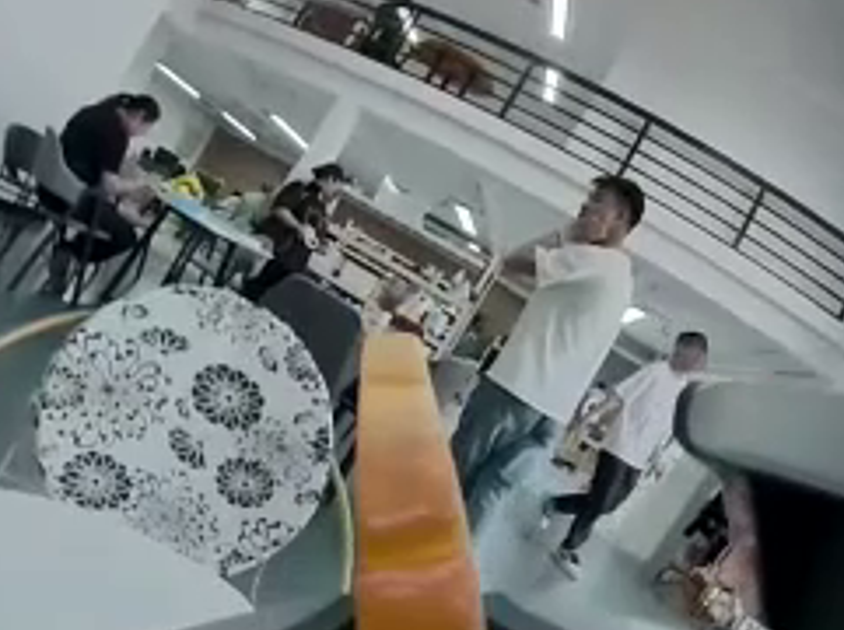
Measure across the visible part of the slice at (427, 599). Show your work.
Actual size ≈ 2.3 cm
Opposite edges: (355, 604), (481, 597)
Size in pixels = √((481 − 355)² + (604 − 597)²) = 126 px
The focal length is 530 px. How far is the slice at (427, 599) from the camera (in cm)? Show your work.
Distance = focal length × actual size / size in pixels = 530 × 2.3 / 126 = 9.7 cm
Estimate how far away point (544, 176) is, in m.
4.531
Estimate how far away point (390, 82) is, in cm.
469.9
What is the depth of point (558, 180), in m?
4.504
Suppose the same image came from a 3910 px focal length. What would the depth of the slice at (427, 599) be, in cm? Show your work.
Distance = focal length × actual size / size in pixels = 3910 × 2.3 / 126 = 71.4 cm
